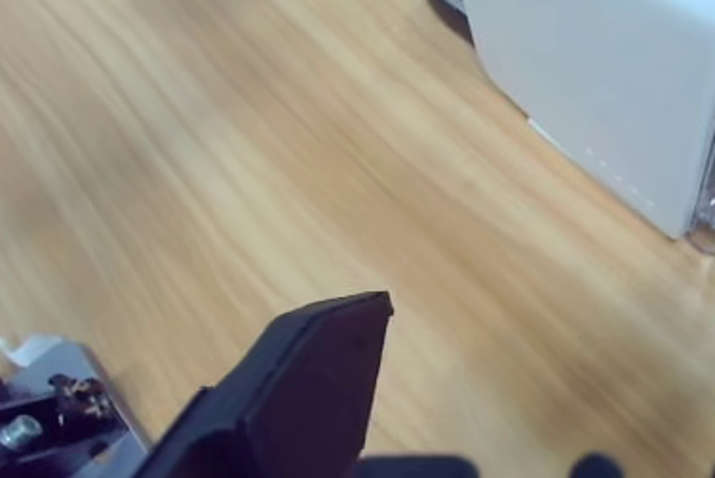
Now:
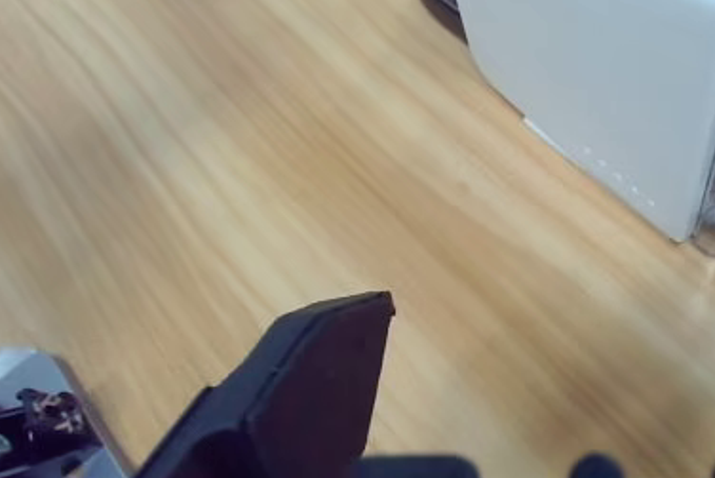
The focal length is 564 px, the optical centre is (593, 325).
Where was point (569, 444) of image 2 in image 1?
[572, 436]
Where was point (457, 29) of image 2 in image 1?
[464, 32]
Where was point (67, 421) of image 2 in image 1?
[95, 406]
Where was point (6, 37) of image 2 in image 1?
[23, 34]
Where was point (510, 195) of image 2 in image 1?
[514, 192]
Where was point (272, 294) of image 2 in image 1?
[288, 286]
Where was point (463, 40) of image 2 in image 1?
[469, 43]
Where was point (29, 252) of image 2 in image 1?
[51, 244]
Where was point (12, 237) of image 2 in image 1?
[34, 229]
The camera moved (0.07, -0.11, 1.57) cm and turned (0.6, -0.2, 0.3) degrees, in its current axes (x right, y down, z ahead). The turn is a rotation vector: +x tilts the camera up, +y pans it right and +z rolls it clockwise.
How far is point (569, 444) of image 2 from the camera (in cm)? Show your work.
Match in image 1: (572, 436)
Lens distortion: small
Without the rotation = (572, 436) rotated by (-0.6, 0.2, -0.3) degrees = (575, 442)
Disparity in x = 575 - 569 = 6 px, too small to triangulate
Depth by eye ≈ 26.7 cm
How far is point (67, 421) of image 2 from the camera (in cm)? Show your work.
Match in image 1: (95, 406)
Lens distortion: too large to triangulate
Depth by eye ≈ 25.6 cm
